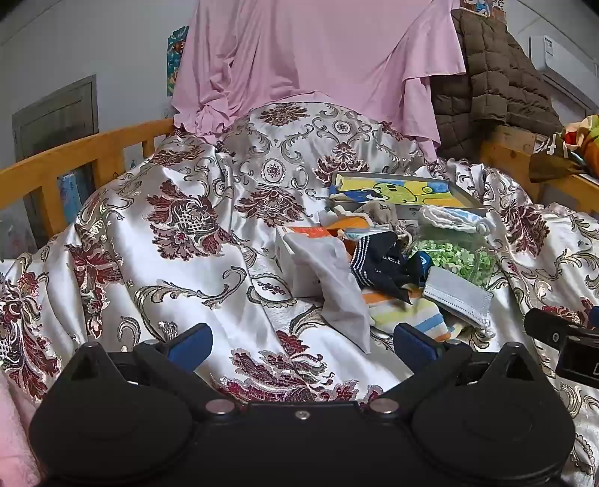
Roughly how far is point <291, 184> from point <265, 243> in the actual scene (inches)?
12.1 inches
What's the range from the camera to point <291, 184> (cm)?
69.7 centimetres
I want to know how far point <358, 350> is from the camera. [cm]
24.2 centimetres
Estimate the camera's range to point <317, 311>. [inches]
11.4 inches
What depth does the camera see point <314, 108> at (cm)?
84.0 centimetres
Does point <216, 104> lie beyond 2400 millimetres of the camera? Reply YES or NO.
NO
